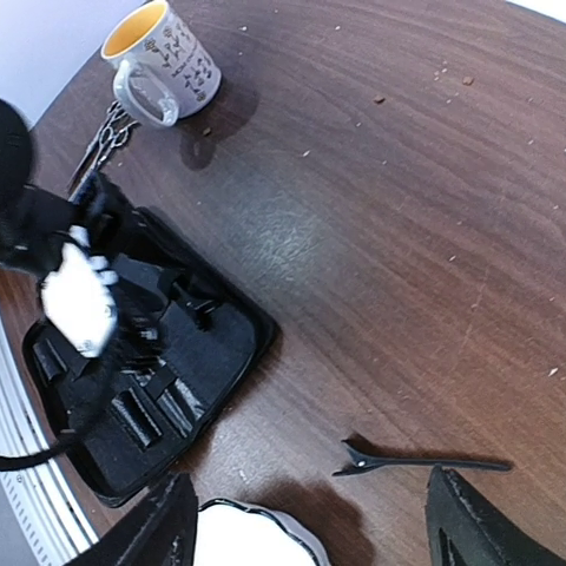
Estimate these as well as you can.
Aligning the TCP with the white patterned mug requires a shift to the left.
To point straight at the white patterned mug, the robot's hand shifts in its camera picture up.
